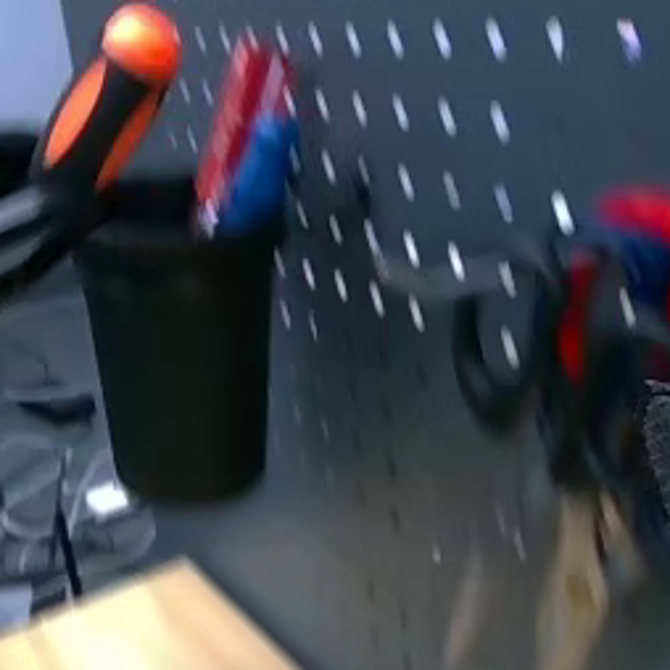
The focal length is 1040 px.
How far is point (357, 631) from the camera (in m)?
0.49
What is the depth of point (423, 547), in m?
0.41
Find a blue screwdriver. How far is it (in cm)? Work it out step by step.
Pixel: (254, 138)
Opposite edges: (213, 130), (295, 151)
Size in pixels = sqrt((295 - 213)^2 + (151 - 130)^2) = 85 px
Actual size ≈ 3.0 cm
Depth = focal length * actual size / size in pixels = 1040 * 3.0 / 85 = 36.7 cm
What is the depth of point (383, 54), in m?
0.34
